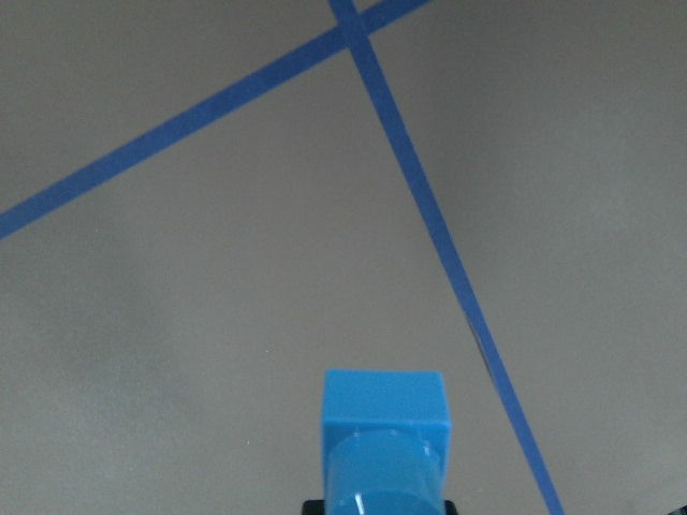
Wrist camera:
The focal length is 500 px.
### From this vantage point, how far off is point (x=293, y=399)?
~11.5 inches

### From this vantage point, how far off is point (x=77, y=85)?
~8.5 inches

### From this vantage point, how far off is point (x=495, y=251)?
~10.7 inches

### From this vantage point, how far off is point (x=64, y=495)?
~11.7 inches

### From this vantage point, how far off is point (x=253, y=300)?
~10.4 inches

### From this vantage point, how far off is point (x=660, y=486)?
~14.2 inches

